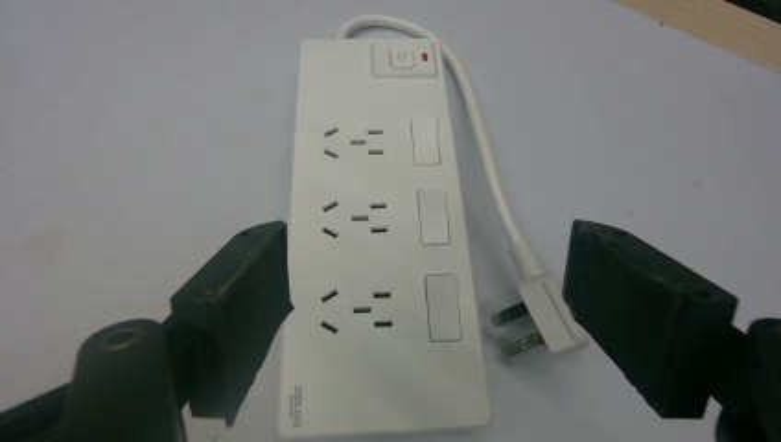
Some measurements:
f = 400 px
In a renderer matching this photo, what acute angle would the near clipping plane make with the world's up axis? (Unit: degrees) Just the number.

66

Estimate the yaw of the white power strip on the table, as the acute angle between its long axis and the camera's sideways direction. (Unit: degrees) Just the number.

87

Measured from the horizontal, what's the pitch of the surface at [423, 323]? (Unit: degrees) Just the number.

2

